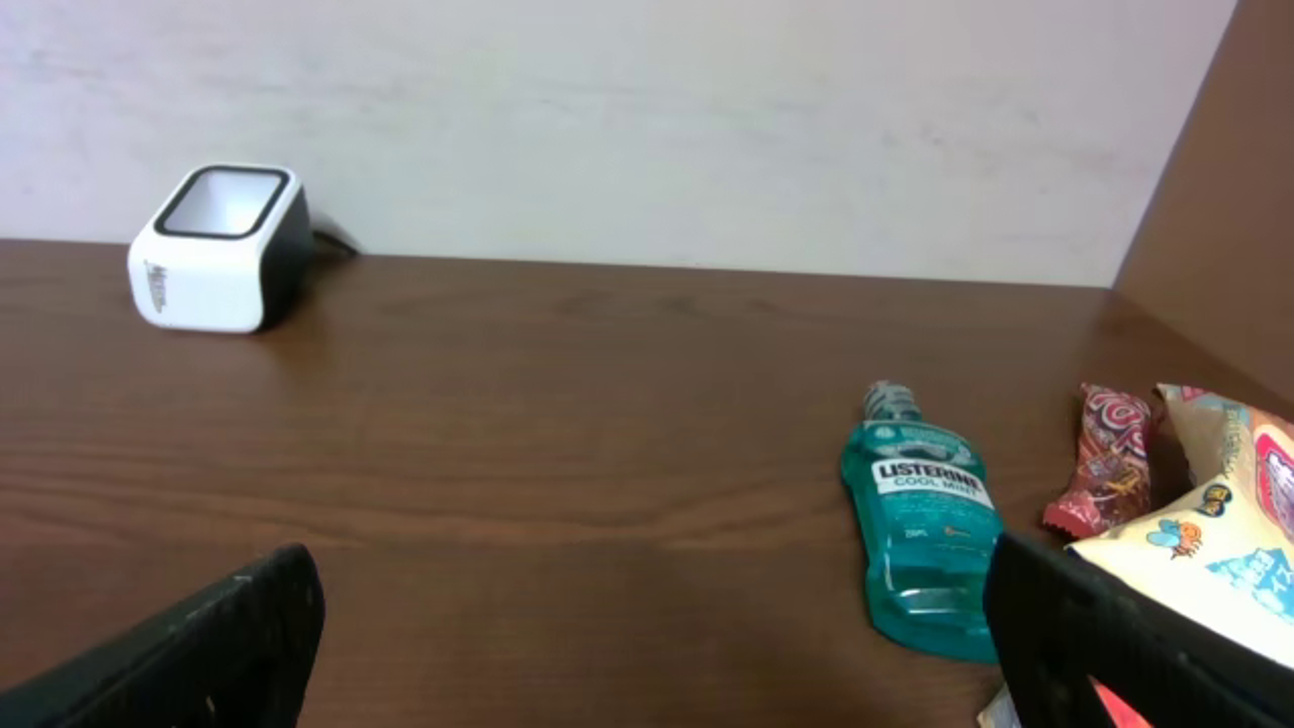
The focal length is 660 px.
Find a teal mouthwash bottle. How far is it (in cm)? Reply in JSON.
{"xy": [920, 528], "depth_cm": 30.1}
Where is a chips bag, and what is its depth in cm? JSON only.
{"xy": [1214, 514], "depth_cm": 27.5}
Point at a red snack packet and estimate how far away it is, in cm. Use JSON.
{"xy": [1096, 464], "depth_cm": 38.9}
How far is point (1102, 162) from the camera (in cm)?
60.7
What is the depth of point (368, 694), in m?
0.25
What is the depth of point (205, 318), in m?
0.46
